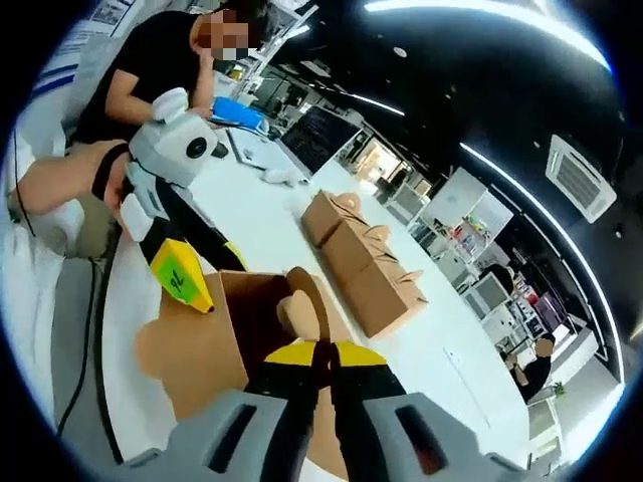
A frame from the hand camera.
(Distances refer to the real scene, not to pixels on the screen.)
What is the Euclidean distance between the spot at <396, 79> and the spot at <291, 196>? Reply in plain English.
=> The segment joining the spot at <396, 79> and the spot at <291, 196> has a length of 3.96 m.
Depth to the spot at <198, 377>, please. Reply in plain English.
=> The range from the camera to the spot at <198, 377> is 0.08 m.
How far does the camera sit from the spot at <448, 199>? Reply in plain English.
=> The spot at <448, 199> appears at a camera distance of 4.46 m.
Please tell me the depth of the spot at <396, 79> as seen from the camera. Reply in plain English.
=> From where the picture was taken, the spot at <396, 79> is about 2.88 m away.
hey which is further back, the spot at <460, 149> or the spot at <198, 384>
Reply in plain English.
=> Ranking the spot at <460, 149> and the spot at <198, 384> by depth, the farther comes out as the spot at <460, 149>.
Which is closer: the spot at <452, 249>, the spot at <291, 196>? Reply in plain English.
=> Between the spot at <452, 249> and the spot at <291, 196>, the one more in the foreground is the spot at <291, 196>.
